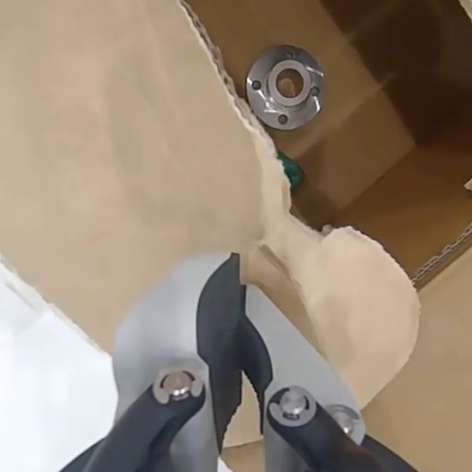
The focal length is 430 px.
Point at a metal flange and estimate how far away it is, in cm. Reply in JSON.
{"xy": [285, 85], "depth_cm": 30.2}
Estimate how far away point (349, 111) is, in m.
0.315
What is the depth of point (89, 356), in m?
0.339
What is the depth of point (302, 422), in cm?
8.6
